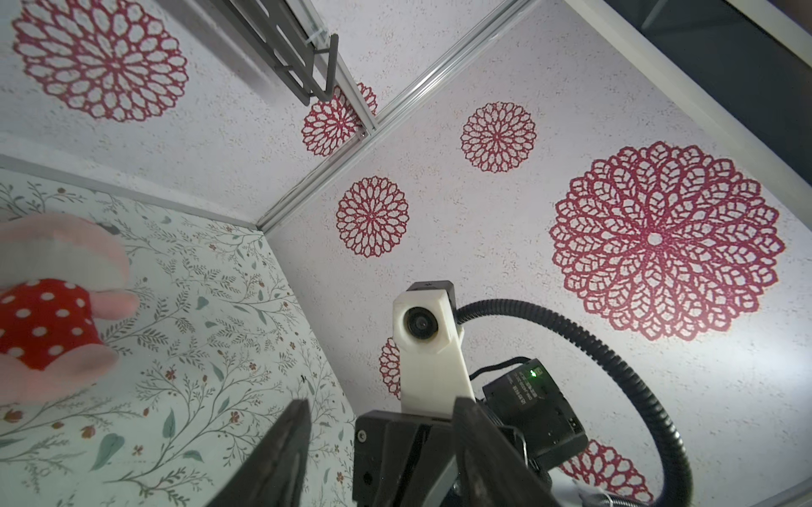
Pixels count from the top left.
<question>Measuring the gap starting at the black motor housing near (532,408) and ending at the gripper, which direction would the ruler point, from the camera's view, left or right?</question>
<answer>left</answer>
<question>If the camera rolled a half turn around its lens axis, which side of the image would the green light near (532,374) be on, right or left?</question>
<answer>left</answer>
